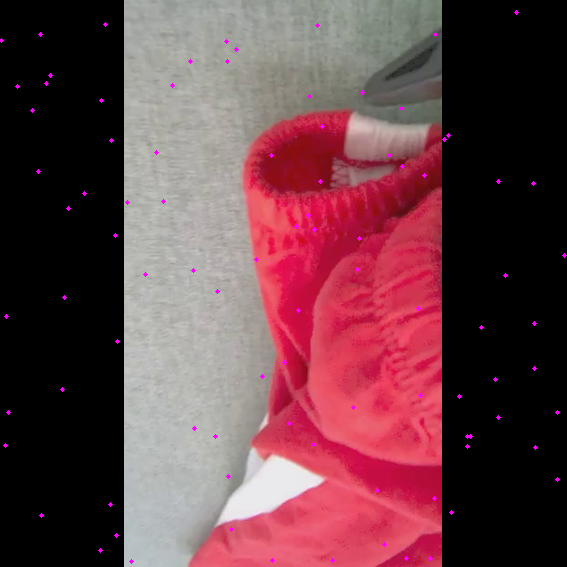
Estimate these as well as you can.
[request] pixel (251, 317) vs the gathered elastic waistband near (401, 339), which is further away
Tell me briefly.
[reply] pixel (251, 317)
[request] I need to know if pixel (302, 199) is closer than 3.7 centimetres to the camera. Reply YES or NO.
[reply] NO
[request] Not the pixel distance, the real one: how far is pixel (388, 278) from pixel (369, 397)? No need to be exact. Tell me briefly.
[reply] Roughly 2 centimetres in a straight line.
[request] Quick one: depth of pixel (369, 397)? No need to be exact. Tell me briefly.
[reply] Depth: 8 centimetres.
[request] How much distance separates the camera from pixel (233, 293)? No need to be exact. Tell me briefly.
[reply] Depth: 16 centimetres.
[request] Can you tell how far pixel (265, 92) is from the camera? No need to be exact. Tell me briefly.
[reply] Roughly 11 centimetres from the viewpoint.
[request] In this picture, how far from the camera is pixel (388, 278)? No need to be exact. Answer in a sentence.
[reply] Pixel (388, 278) sits about 8 centimetres away.
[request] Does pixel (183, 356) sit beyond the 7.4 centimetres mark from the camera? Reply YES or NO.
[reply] YES
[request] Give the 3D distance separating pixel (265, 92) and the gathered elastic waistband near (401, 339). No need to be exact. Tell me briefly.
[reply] About 7 centimetres, straight-line.
